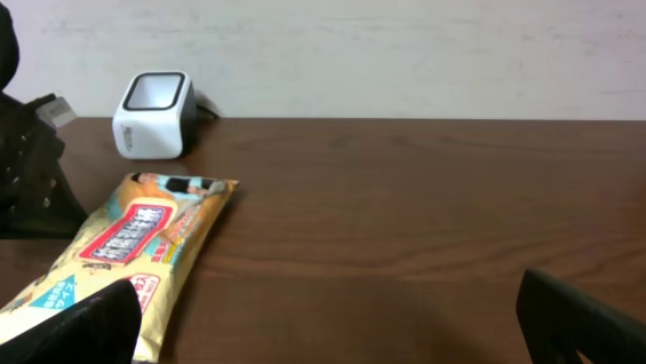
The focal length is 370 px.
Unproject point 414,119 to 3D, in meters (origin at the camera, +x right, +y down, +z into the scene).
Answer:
(0.147, -0.100, 0.594)

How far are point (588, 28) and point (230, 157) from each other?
0.533m

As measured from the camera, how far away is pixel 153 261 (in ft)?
0.918

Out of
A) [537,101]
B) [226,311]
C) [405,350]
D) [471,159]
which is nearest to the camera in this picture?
[405,350]

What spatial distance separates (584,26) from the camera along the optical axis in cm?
51.6

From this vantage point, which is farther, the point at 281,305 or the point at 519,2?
the point at 519,2

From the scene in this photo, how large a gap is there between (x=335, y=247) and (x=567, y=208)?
0.253 metres

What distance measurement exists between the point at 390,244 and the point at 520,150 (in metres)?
0.275

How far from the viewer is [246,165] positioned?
0.481m

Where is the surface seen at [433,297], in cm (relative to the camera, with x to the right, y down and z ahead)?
(8.8, 9.1, 29.6)

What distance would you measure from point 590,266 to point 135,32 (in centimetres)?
63.3

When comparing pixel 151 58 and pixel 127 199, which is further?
pixel 151 58

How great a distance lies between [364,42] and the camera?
1.773 feet

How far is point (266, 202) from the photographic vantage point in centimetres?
41.0

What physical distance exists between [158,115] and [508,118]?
52.2cm

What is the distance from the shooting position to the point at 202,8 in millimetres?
524

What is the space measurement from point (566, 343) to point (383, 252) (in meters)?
0.264

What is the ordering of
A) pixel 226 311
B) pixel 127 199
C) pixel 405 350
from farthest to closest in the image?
pixel 127 199 > pixel 226 311 > pixel 405 350

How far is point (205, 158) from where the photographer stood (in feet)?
1.632

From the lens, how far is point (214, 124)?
1.947 ft

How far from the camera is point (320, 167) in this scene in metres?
0.472

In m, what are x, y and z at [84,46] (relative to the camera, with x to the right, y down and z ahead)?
(-0.367, -0.208, 0.559)

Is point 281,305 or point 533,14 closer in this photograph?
point 281,305
